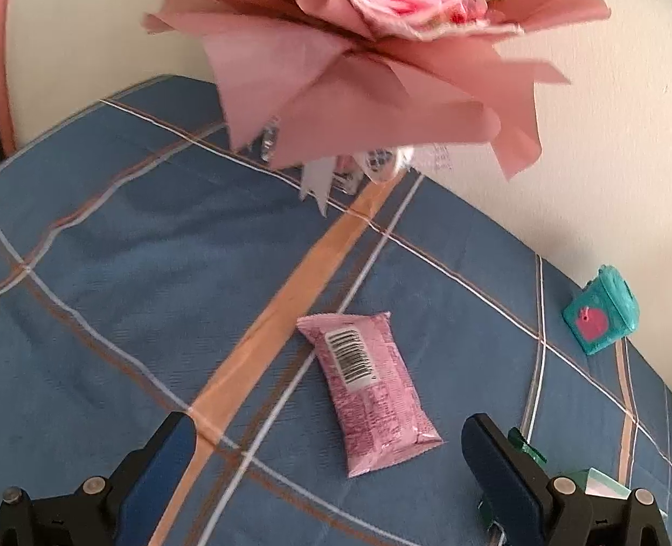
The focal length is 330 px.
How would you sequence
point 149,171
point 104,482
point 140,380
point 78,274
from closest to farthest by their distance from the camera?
point 104,482
point 140,380
point 78,274
point 149,171

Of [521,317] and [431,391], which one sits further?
[521,317]

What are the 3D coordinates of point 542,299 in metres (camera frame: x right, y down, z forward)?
(0.250, 0.024, 0.345)

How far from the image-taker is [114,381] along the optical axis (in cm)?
16.0

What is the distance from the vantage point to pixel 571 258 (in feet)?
1.289

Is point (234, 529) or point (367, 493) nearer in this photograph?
point (234, 529)

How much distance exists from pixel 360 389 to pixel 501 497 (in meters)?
0.120

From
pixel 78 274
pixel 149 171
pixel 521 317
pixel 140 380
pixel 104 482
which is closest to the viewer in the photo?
pixel 104 482

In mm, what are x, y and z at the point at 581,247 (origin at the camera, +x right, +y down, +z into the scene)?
(345, -51, 375)

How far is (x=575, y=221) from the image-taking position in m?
0.361

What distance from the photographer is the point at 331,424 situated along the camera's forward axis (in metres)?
0.191

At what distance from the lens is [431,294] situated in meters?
0.281

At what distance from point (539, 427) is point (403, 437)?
0.165 metres

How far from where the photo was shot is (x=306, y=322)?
0.712 ft

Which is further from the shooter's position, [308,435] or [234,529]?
[308,435]

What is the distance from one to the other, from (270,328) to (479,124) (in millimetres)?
184

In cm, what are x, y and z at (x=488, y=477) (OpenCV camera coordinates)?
(4.5, 5.7, 7.4)

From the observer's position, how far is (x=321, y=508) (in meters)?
0.157

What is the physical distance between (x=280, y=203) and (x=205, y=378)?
173mm

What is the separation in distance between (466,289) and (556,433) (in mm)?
169

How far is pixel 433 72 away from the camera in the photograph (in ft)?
0.537

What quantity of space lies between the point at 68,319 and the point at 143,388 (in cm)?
7.9

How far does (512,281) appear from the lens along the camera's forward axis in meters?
0.342
